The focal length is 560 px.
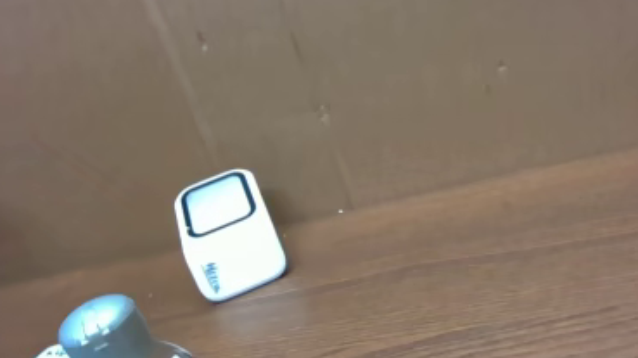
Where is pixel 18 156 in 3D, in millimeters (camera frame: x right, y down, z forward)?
(-383, -27, 743)

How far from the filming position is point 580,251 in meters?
0.426

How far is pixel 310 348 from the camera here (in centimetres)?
43.0

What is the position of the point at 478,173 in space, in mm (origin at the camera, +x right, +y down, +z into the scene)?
(175, -5, 607)

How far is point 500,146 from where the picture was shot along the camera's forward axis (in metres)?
0.590

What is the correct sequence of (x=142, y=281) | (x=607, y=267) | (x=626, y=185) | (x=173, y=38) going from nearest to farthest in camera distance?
(x=607, y=267) → (x=626, y=185) → (x=173, y=38) → (x=142, y=281)

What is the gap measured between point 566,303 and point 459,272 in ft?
0.324

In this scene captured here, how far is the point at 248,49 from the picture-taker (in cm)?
61.3

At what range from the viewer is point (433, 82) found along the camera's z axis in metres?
0.581

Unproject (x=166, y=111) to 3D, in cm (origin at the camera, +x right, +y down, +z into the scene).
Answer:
(-17.3, -7.6, 66.5)

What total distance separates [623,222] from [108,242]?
2.049 ft

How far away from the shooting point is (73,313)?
22.5cm

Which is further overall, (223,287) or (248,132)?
(248,132)

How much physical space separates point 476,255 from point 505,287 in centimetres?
5.9

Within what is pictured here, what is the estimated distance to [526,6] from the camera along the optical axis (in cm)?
53.3

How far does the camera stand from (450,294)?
0.431 metres

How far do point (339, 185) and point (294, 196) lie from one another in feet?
0.188

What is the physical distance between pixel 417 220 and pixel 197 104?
0.281 metres

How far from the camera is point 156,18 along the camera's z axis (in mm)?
623

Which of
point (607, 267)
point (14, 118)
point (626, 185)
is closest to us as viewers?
point (607, 267)

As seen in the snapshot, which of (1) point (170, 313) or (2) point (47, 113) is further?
(2) point (47, 113)

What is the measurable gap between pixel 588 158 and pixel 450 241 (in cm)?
18.7
